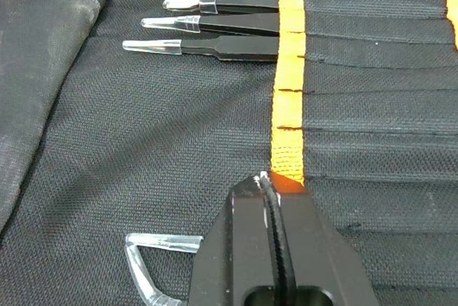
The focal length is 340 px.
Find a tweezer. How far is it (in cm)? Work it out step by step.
Position in the image: (227, 47)
Opposite edges: (122, 44), (278, 49)
Size in pixels = √((278 − 122)² + (49 − 44)²) = 156 px
True size ≈ 6.2 cm
Distance from the camera = focal length × true size / size in pixels = 340 × 6.2 / 156 = 13.5 cm
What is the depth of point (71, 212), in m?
0.105
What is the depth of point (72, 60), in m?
0.139
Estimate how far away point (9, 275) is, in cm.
9.7
